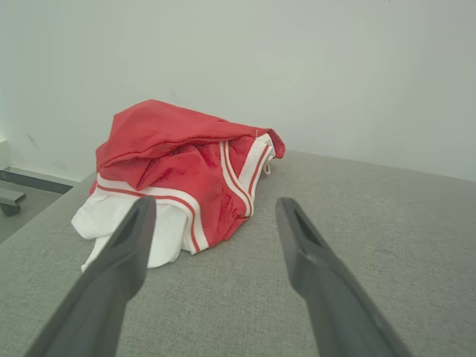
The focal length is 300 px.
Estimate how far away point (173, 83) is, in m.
0.678
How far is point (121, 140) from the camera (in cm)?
27.1
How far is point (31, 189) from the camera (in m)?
0.932
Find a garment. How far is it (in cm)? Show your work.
Pixel: (179, 172)
Edges: (96, 179), (248, 217)
Apparent size = √((248 - 96)² + (217 - 179)²) = 157 px
Physical size ≈ 15.4 cm
Distance = focal length × physical size / apparent size = 300 × 15.4 / 157 = 29.4 cm
